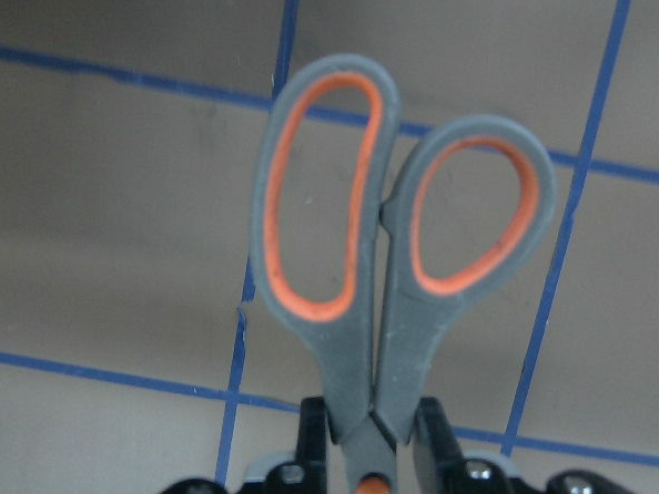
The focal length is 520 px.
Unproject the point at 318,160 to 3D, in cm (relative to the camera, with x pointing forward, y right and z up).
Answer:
(39.3, -0.8, 6.7)

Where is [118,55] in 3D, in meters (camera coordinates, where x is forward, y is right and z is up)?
(0.377, -0.155, 0.141)

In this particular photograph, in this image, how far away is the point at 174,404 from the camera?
0.433m

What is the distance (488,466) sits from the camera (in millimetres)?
114

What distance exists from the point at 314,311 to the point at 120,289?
319mm

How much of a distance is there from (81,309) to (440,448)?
0.368 meters

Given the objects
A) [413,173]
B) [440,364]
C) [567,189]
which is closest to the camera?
[413,173]

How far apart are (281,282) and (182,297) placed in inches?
11.55

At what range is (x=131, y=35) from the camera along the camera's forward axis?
375 millimetres

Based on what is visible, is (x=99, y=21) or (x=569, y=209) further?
(x=569, y=209)

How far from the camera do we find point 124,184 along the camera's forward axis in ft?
1.300

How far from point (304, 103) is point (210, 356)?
0.886ft

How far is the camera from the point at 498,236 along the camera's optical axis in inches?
15.96

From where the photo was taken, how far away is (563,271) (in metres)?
0.411

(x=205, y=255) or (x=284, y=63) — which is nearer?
(x=284, y=63)

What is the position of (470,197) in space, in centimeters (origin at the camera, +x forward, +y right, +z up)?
(40.0, 11.0, 3.8)

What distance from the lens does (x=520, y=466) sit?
444 mm

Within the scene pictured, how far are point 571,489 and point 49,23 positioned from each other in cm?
42.5

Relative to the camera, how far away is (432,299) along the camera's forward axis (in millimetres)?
138

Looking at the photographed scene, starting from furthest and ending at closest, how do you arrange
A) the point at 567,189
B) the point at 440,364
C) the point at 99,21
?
the point at 440,364
the point at 567,189
the point at 99,21

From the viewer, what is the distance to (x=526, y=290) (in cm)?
41.4

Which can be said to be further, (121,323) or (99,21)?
(121,323)

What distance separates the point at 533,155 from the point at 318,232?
10.62 inches
